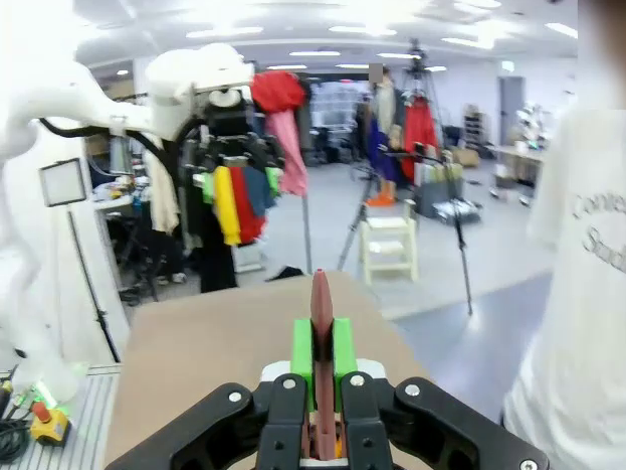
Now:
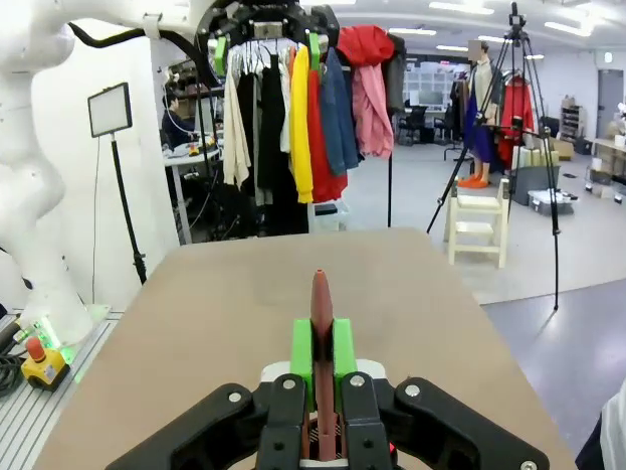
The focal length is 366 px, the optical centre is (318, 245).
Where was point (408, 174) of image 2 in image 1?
[318, 197]
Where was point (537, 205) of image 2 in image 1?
[443, 218]
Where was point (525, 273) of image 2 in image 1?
[437, 282]
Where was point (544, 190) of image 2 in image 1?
[450, 202]
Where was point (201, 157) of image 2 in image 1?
[125, 200]
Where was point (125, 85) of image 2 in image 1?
[77, 160]
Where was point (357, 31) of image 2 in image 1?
[269, 79]
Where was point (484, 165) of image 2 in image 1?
[390, 184]
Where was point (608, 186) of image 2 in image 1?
[513, 190]
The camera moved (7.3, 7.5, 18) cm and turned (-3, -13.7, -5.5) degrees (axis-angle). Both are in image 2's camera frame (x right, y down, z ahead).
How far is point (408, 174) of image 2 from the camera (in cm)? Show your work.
Match in image 1: (318, 197)
Lens distortion: small
Without the rotation = (318, 197) rotated by (3, 13.7, 5.5) degrees = (413, 180)
Shift in y = 180 - 174 = 6 px, too small to triangulate
Estimated depth ≈ 489.6 cm
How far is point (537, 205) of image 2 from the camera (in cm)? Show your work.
Match in image 1: (443, 218)
Lens distortion: too large to triangulate
Estimated depth ≈ 330.5 cm
